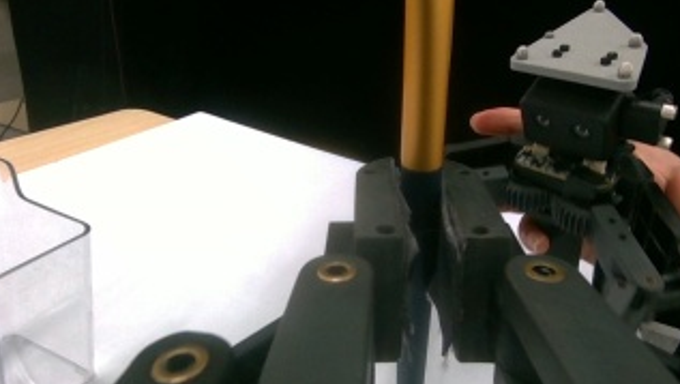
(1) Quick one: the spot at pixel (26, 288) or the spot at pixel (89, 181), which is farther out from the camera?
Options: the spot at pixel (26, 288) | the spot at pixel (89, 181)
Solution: the spot at pixel (89, 181)
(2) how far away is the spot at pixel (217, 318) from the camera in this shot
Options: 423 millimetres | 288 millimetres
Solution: 288 millimetres
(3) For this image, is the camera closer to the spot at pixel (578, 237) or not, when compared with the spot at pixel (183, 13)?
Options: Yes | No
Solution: Yes
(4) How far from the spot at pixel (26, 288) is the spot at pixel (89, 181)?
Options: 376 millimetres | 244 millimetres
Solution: 244 millimetres
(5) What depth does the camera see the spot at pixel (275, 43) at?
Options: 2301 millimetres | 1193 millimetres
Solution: 1193 millimetres
